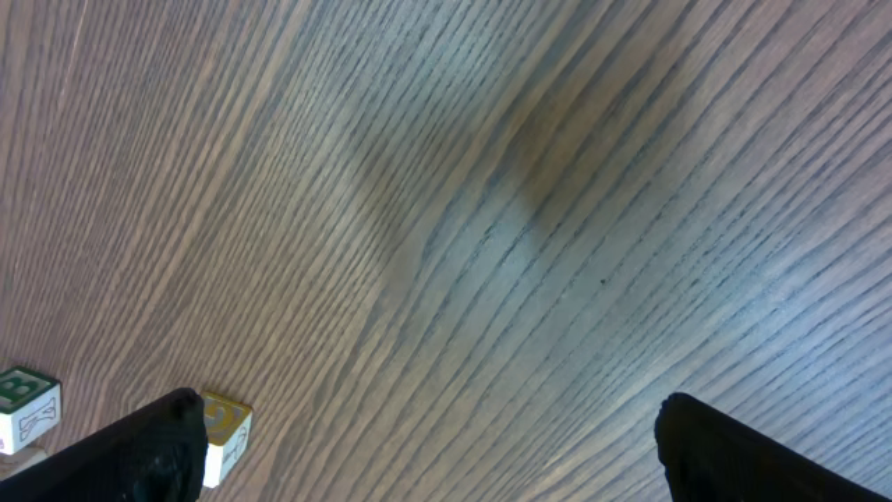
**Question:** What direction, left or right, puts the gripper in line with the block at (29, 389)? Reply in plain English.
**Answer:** To grasp the block at (29, 389), the jaws have to slide left.

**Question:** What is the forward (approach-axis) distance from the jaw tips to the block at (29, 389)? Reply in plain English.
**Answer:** Along the gripper's pointing direction, the block at (29, 389) lies ahead of the fingertips by 5.0 inches.

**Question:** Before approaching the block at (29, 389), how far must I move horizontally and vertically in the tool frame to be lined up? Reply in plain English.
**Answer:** The in-plane displacement from the gripper axis to the block at (29, 389) amounts to 9.4 inches left and 4.3 inches down.

